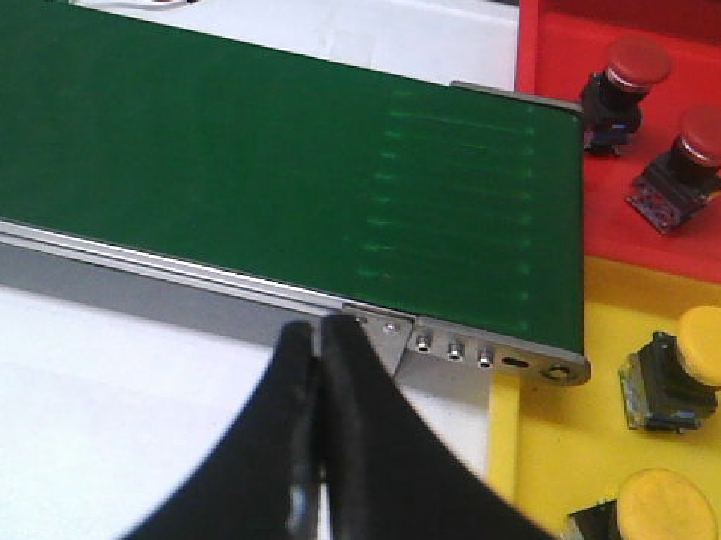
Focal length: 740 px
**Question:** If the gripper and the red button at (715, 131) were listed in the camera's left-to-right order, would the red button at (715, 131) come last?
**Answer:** Yes

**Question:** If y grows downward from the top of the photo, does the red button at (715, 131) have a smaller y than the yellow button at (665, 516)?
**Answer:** Yes

